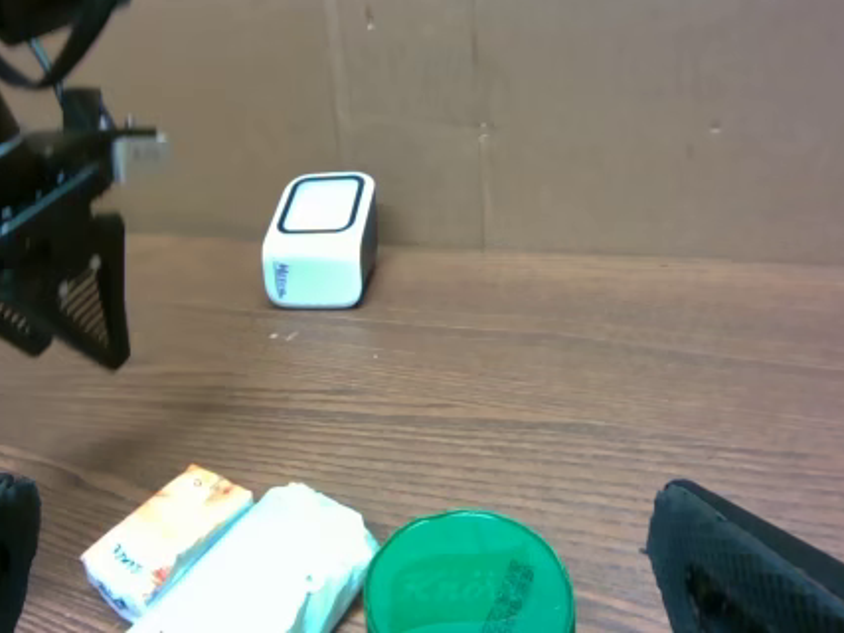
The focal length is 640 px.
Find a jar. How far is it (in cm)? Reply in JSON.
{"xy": [471, 574], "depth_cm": 20.5}
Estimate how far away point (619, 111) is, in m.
0.541
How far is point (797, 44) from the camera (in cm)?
47.4
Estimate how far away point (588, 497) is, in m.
0.335
